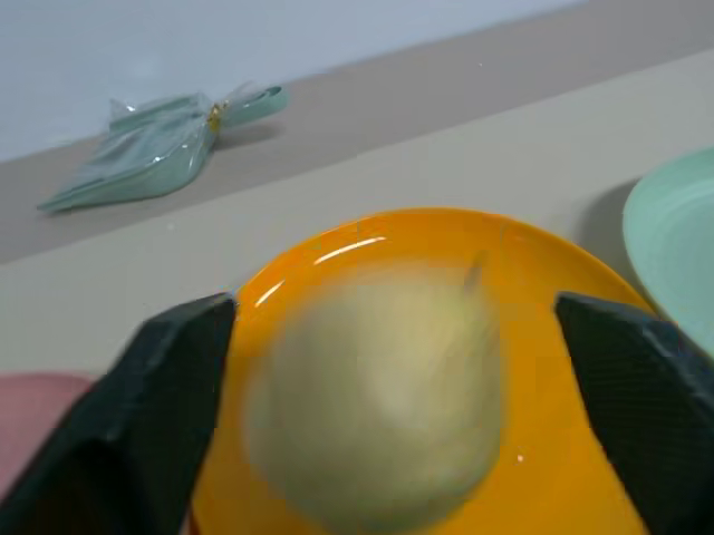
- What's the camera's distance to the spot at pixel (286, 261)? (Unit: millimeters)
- Approx. 232 mm
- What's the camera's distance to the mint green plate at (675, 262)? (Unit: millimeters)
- Approx. 213 mm
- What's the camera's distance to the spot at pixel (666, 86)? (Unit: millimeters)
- Approx. 355 mm
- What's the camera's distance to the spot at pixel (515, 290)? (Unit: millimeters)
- Approx. 214 mm
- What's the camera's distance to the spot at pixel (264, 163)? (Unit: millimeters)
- Approx. 356 mm
